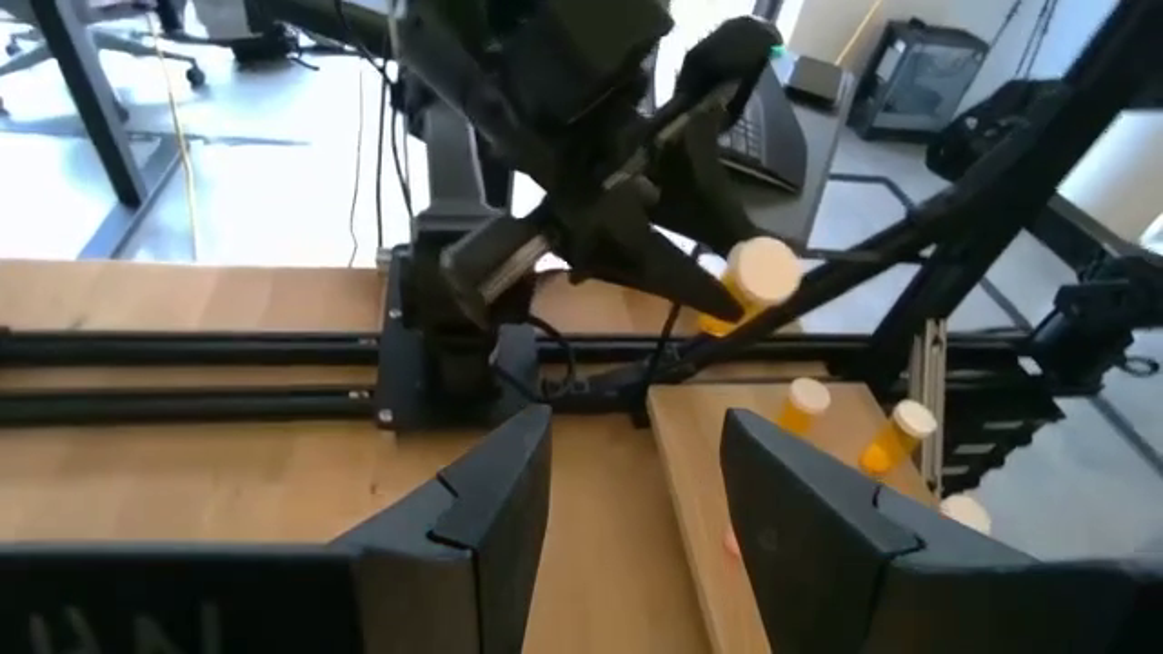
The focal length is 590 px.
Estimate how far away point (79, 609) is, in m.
0.035
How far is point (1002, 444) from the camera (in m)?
0.611
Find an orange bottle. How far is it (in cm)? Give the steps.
Position in the image: (756, 278)
Endpoints: (735, 329), (778, 241)
Size in pixels = √((778 − 735)² + (329 − 241)²) = 98 px
Physical size ≈ 4.4 cm
Distance from the camera = focal length × physical size ÷ size in pixels = 590 × 4.4 ÷ 98 = 26.5 cm
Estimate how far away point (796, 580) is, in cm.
7.6
